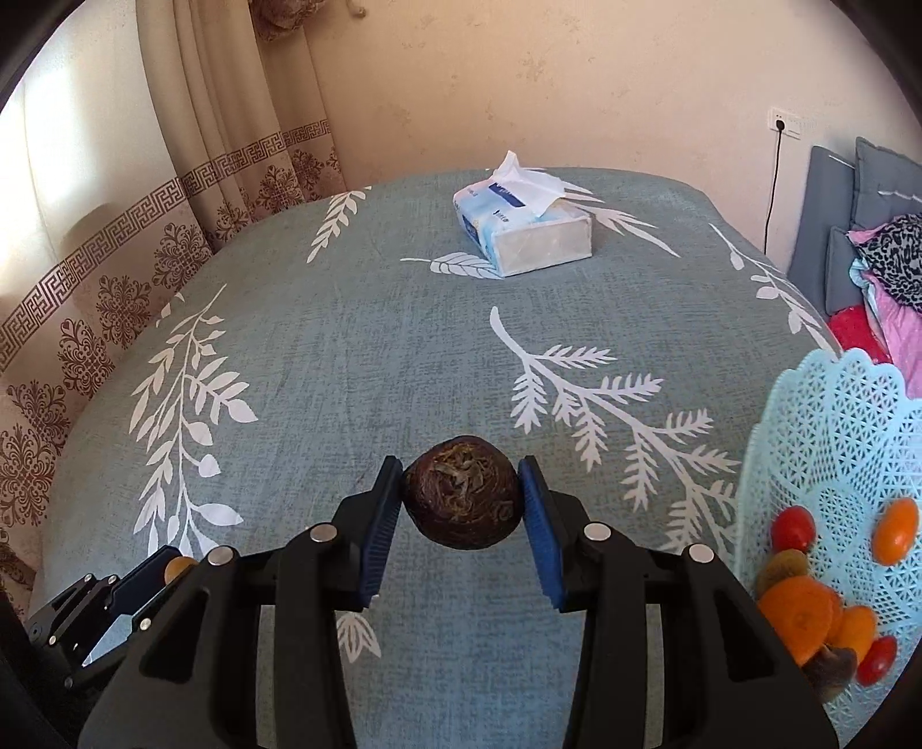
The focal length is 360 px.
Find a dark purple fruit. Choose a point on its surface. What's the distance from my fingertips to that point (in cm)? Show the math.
Where the fingertips would meet: at (459, 476), depth ≈ 12.9 cm
Dark purple fruit: at (462, 498), depth ≈ 10.2 cm
Ahead = object depth - fingertip depth = 10.2 - 12.9 = -2.7 cm
Right of the fingertips ≈ 0.1 cm
Down from the fingertips ≈ -0.1 cm
Distance = √(ahead² + right² + down²) = √((-2.7)² + 0.1² + (-0.1)²) = 2.7 cm
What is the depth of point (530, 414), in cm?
19.6
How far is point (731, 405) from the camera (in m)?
0.17
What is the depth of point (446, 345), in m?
0.24
